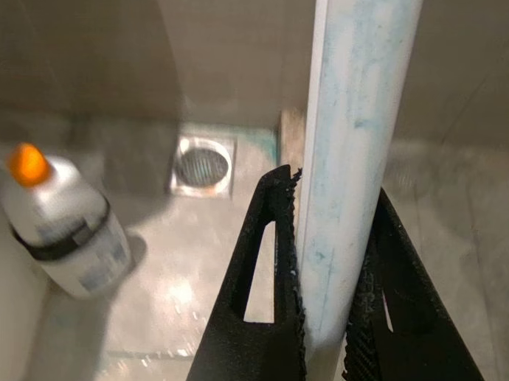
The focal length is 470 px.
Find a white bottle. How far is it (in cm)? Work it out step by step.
Pixel: (67, 229)
Opposite edges: (27, 249), (96, 189)
Size in pixels = √((96 − 27)² + (249 − 189)²) = 91 px
True size ≈ 9.0 cm
Distance from the camera = focal length × true size / size in pixels = 470 × 9.0 / 91 = 46.5 cm
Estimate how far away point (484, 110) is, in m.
0.69
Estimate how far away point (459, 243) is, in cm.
68.1
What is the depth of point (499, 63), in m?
0.60
